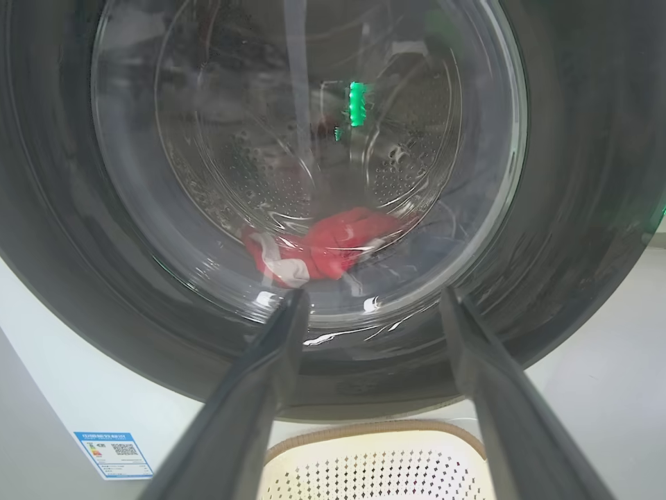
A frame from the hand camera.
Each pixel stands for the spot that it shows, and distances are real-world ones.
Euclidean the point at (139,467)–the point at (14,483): 21.9 cm
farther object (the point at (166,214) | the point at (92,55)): The point at (166,214)
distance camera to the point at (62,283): 27.4 cm
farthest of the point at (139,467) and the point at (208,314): The point at (139,467)
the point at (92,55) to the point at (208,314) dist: 21.7 cm
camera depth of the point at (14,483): 50.2 cm
